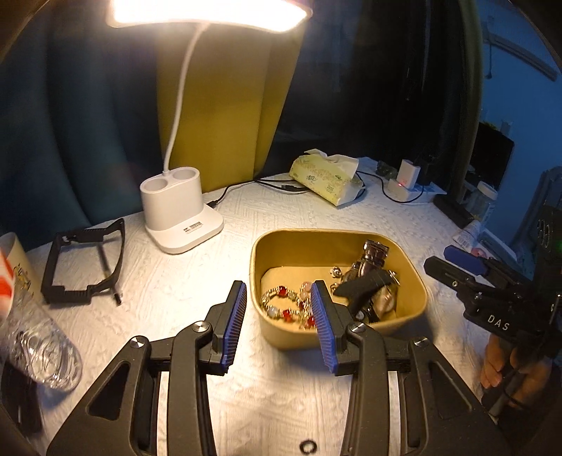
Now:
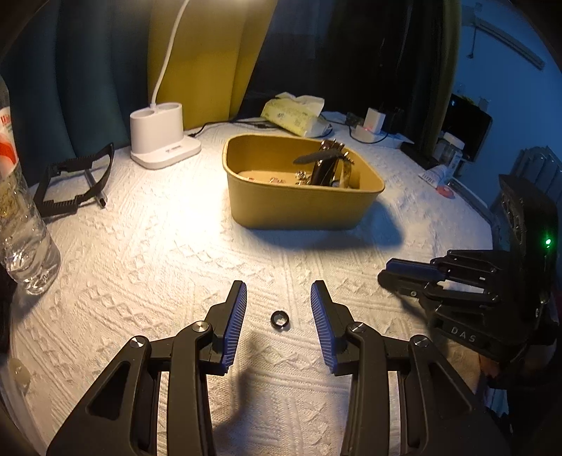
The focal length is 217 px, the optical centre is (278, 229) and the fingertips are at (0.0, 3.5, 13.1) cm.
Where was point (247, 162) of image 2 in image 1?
[276, 258]
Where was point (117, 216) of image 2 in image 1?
[135, 321]
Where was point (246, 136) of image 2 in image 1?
[277, 232]
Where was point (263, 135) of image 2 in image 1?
[295, 229]
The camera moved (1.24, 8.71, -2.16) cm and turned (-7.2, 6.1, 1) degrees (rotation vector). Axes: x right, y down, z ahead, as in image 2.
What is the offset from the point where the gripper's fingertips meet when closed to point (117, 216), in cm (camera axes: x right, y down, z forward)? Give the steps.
Same point in image 1: (135, 321)
Lens distortion: too large to triangulate
Depth ≈ 18.3 cm
Right of the camera ≈ -17.0 cm
Down from the camera ≈ -1.3 cm
Offset = (right, down, depth) - fingertips = (-17.0, -1.3, 18.3) - (0.0, 3.5, 13.1) = (-17.0, -4.8, 5.2) cm
Would closing now pinch that exact spot? no
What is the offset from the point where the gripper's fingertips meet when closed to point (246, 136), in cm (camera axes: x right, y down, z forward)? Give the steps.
Same point in image 1: (277, 232)
Lens distortion: too large to triangulate
Depth ≈ 23.9 cm
Right of the camera ≈ -3.7 cm
Down from the camera ≈ -11.0 cm
Offset = (right, down, depth) - fingertips = (-3.7, -11.0, 23.9) - (0.0, 3.5, 13.1) = (-3.7, -14.5, 10.8) cm
Would closing now pinch that exact spot? no
